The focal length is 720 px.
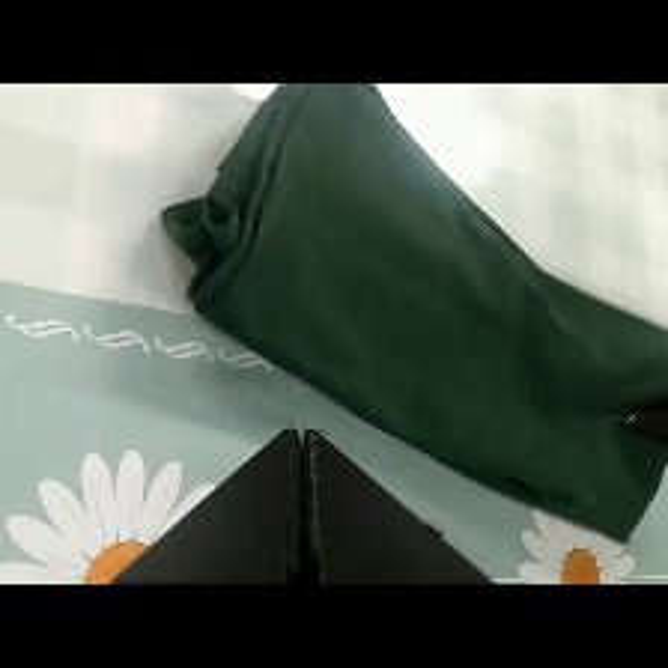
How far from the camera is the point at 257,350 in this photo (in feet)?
1.268

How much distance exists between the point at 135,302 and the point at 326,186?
13.5 cm

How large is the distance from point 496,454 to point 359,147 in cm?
21.3

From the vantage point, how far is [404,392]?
0.427 m

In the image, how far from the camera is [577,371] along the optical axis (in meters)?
0.486

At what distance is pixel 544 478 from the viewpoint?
0.472m

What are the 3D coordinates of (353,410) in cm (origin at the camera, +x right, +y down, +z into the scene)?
(2.4, 3.7, 41.1)

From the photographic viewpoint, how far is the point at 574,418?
19.51 inches

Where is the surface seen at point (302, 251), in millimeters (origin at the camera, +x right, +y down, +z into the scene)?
(-5, -53, 402)

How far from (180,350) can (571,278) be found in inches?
12.56

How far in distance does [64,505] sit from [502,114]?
41.1 centimetres

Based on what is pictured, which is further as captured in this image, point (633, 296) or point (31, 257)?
point (633, 296)

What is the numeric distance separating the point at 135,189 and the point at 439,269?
191 millimetres

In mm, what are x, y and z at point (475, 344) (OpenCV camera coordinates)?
(105, -1, 460)

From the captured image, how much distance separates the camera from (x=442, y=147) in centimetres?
49.3

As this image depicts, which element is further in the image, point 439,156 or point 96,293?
point 439,156

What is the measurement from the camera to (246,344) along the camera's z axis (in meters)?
0.383

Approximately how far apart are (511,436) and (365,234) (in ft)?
0.542

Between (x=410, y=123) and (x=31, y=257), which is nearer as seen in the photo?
(x=31, y=257)

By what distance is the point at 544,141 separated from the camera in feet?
1.814

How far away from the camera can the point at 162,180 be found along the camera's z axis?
37.6cm
